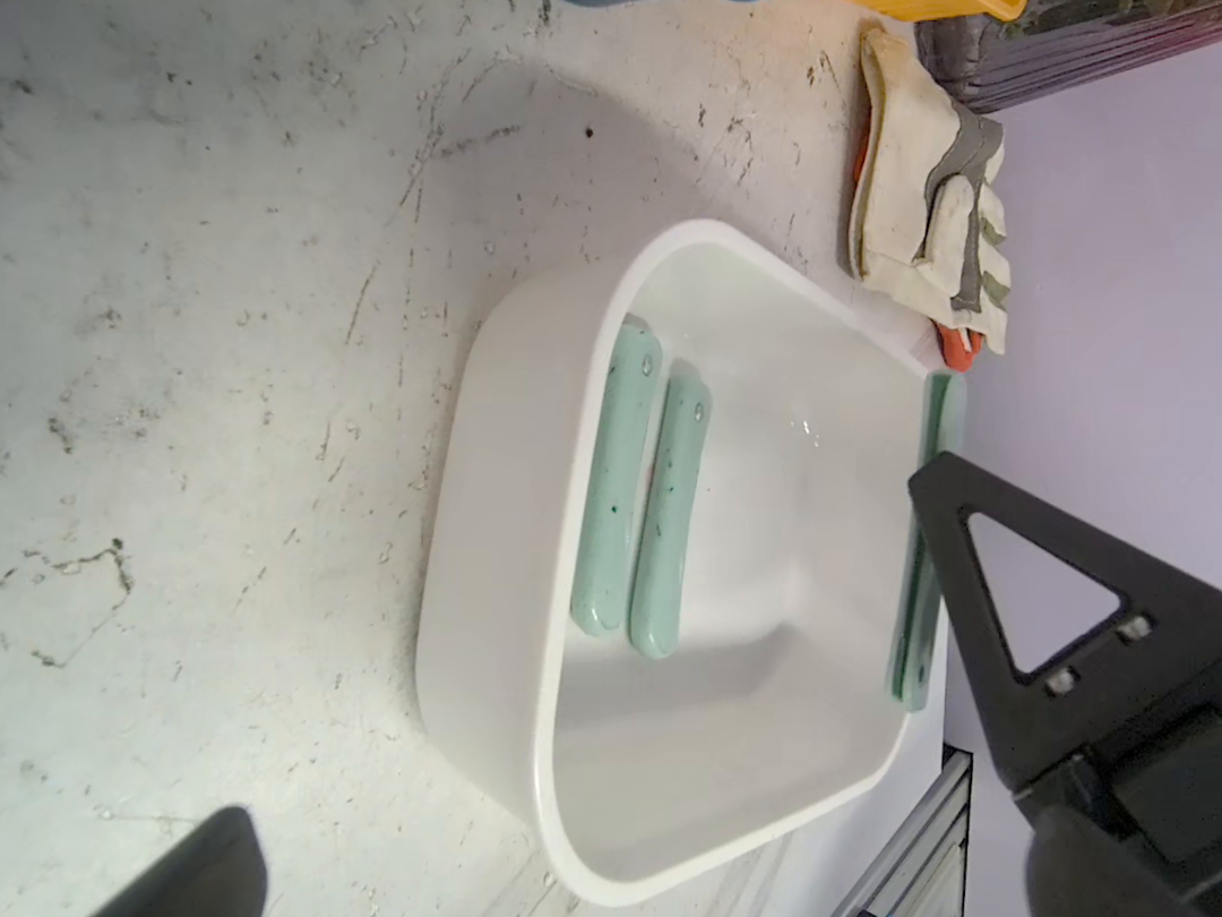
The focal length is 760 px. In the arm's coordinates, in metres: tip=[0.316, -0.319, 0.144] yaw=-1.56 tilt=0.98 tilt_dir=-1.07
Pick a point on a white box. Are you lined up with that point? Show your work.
White box: pixel (491, 455)
Spot straight below the gripper: (218, 640)
Offset right in the picture: about 0.053 m
Offset up in the picture: about 0.035 m
Picture right, in the arm's axes = (cos(yaw), sin(yaw)) = (cos(-1.56), sin(-1.56)) = (0.011, -1.000)
Picture up, in the arm's axes = (-sin(yaw), cos(yaw)) = (1.000, 0.011)
Move = offset right * picture right + offset up * picture up = 0.053 * (0.011, -1.000) + 0.035 * (1.000, 0.011) = (0.036, -0.053) m
Target = tip + move = (0.316, -0.319) + (0.036, -0.053) = (0.352, -0.372) m
Length of the move = sqrt(0.036^2 + (-0.053)^2) = 0.064 m
Lined up (within 0.02 m)? 0.064 >= 0.02, so no
